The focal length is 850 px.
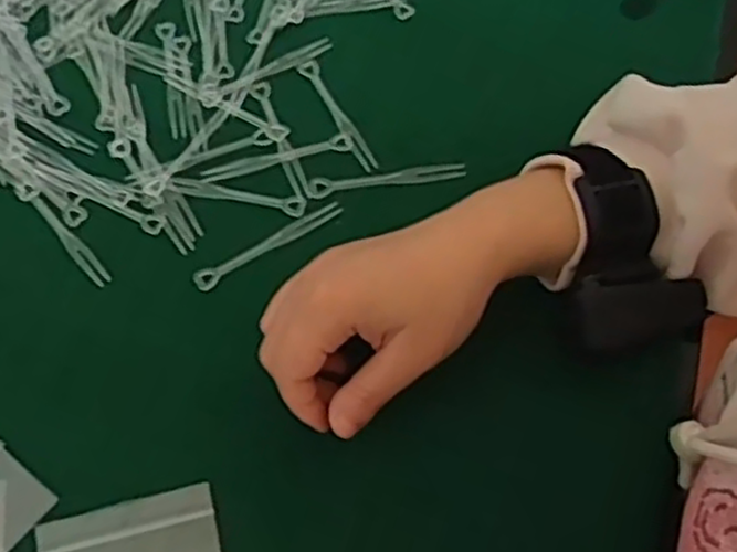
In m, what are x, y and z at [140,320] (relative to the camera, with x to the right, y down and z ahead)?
(-0.118, 0.023, 0.443)

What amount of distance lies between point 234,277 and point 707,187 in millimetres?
239

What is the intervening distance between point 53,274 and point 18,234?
3.4 cm

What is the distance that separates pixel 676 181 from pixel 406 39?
213 mm

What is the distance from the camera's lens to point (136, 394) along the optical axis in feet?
1.398

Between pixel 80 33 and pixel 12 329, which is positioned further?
pixel 80 33

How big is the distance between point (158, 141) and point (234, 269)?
9.7cm

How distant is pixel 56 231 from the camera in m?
0.469

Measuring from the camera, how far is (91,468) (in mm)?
407

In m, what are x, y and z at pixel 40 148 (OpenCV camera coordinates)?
(-0.188, -0.073, 0.492)

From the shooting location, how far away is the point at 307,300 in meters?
0.373

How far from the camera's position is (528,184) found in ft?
1.309

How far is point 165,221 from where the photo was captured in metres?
0.469

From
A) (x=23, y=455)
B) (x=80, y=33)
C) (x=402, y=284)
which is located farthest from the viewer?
(x=80, y=33)

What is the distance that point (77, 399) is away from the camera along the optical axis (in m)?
0.424

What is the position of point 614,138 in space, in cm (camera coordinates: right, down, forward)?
(12.1, -6.7, 41.2)

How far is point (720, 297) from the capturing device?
0.408 metres

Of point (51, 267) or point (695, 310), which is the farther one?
point (51, 267)

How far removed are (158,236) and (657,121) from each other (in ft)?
0.867

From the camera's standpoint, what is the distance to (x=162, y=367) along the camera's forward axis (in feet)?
1.420

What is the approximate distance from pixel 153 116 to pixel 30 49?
0.093m

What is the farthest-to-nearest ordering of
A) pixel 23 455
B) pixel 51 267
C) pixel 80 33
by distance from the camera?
pixel 80 33
pixel 51 267
pixel 23 455

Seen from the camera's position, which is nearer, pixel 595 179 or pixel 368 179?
pixel 595 179
